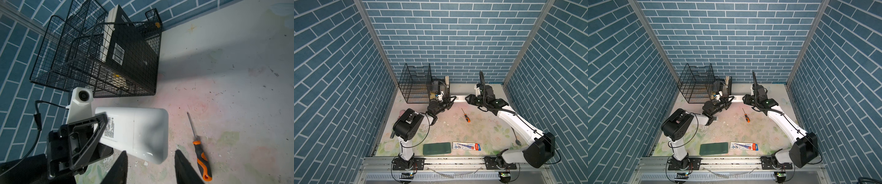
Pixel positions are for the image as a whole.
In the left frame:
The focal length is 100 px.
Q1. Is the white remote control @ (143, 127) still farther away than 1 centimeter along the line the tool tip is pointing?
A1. Yep

